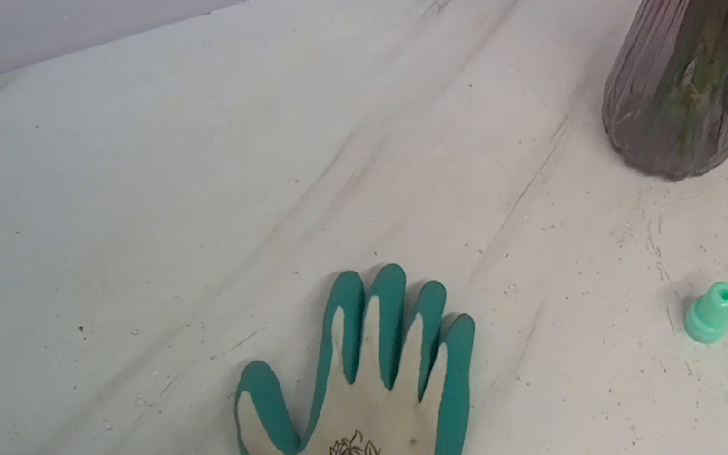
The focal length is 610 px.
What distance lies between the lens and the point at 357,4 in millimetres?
548

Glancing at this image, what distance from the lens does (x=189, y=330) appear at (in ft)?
1.31

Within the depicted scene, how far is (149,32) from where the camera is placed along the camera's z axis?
1.811ft

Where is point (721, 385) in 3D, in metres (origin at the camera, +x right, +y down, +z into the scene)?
(0.215, 0.088, 0.325)

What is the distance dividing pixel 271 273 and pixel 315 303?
0.04 m

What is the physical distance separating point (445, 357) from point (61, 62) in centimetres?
36.6

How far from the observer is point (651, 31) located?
1.191 feet

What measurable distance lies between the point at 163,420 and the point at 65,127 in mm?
225

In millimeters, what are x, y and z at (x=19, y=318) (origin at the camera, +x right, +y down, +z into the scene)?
(-191, 54, 419)

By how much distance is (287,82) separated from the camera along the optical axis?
0.51m

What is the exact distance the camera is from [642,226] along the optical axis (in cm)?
39.6

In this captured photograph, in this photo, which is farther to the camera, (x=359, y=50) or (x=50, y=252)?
(x=359, y=50)

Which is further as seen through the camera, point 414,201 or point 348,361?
point 414,201

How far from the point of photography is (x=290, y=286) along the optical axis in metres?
0.41

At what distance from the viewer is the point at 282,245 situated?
1.392 feet

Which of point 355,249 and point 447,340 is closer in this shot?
point 447,340

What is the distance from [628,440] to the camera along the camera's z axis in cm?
31.6

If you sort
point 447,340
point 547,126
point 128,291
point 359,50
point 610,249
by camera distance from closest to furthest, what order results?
1. point 447,340
2. point 610,249
3. point 128,291
4. point 547,126
5. point 359,50

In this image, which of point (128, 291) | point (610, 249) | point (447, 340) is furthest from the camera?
point (128, 291)

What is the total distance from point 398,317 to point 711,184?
24.8cm

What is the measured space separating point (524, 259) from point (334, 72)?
209 millimetres

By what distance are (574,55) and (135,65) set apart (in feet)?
1.08

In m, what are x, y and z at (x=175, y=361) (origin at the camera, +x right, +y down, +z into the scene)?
(-0.103, 0.075, 0.388)
